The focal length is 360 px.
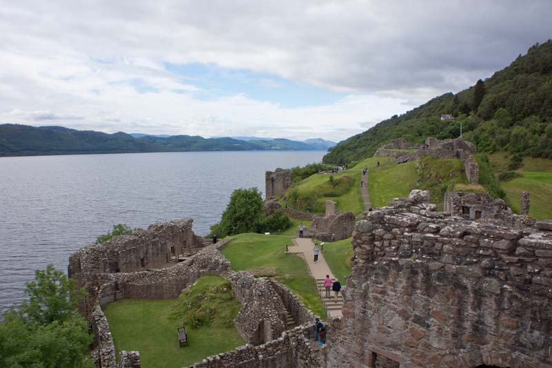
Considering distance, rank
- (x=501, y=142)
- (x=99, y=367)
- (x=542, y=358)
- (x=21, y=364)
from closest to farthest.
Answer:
(x=542, y=358)
(x=21, y=364)
(x=99, y=367)
(x=501, y=142)

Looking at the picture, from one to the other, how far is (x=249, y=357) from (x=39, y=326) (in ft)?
29.7

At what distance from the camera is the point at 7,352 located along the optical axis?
12156 millimetres

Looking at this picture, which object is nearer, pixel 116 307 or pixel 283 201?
pixel 116 307

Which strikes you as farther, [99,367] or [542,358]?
[99,367]

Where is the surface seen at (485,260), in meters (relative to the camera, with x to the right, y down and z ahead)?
(3.76, 1.37, 6.48)

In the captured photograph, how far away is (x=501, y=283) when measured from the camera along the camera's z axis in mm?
6301

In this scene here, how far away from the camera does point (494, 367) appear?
287 inches

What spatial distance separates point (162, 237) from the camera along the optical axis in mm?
31875

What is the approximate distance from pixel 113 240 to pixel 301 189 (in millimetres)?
35327

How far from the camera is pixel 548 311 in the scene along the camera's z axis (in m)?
5.86

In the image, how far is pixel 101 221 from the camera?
79312 mm

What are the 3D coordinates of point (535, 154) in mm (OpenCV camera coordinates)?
(45017, -5141, 62562)

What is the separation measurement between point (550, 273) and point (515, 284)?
559 mm

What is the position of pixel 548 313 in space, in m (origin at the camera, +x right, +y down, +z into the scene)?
(4.43, 2.10, 5.87)

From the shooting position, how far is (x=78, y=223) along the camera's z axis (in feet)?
253

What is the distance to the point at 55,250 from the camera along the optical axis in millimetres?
58625

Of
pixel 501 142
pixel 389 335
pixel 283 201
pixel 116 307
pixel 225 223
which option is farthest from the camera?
pixel 501 142

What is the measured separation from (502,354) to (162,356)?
1504 cm

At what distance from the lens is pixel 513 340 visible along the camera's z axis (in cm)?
624

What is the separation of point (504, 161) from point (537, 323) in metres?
70.0

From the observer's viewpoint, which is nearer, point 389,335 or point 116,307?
point 389,335

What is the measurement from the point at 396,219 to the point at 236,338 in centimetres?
1327
